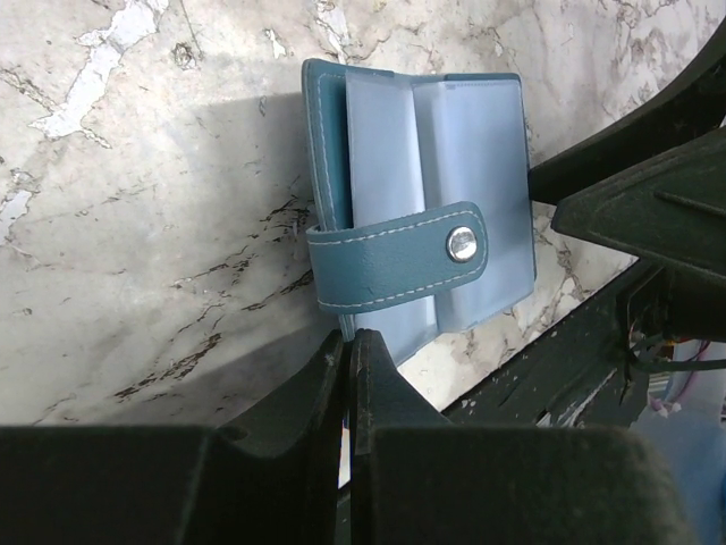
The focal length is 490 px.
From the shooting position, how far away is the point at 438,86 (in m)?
0.170

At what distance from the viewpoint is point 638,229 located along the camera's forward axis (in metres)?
0.178

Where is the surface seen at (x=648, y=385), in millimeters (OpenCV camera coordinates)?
(244, 96, 410)

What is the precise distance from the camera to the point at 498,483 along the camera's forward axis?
3.1cm

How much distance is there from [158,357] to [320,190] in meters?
0.061

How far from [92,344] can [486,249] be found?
9.9cm

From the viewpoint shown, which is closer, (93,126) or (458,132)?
(93,126)

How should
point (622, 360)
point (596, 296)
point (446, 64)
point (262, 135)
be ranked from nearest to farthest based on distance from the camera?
point (262, 135)
point (446, 64)
point (596, 296)
point (622, 360)

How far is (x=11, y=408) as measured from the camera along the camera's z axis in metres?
0.108

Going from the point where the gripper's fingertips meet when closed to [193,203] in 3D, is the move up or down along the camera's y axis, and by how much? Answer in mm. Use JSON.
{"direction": "up", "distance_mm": 39}

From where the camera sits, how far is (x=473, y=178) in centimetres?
19.0

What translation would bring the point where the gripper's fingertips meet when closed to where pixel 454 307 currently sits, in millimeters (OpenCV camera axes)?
(39, -7, 39)

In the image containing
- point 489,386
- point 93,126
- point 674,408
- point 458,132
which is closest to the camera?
point 93,126

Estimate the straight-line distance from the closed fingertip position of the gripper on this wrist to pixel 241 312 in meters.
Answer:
0.034

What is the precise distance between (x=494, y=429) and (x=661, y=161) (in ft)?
0.564

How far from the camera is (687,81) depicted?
210 millimetres

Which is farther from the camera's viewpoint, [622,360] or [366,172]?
[622,360]

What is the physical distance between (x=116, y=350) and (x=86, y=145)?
0.049 m

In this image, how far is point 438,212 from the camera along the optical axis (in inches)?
4.66

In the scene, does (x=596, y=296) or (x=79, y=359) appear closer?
(x=79, y=359)

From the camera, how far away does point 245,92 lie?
0.466 feet

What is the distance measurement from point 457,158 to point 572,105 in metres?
0.148

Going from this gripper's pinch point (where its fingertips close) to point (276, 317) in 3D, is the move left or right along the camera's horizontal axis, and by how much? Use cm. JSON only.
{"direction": "left", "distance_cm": 2.4}

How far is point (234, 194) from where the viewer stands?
0.142 metres

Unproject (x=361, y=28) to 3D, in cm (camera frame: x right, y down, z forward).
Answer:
(0.0, -8.4, 17.0)

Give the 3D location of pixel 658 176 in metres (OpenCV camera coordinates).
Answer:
(0.105, -0.034, 0.171)

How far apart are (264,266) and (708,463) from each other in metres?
0.694
